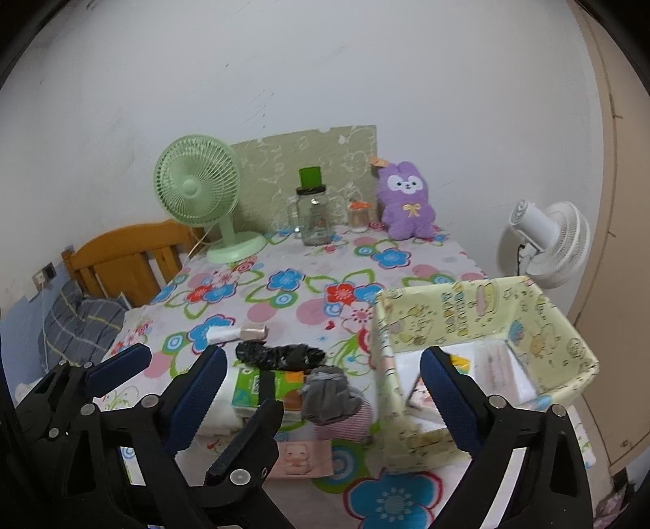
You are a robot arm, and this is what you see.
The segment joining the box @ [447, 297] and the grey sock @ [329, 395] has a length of 0.152 m.
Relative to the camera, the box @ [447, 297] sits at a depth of 0.235 m.
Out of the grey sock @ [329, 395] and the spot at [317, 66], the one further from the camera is the spot at [317, 66].
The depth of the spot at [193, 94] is 0.515 m.
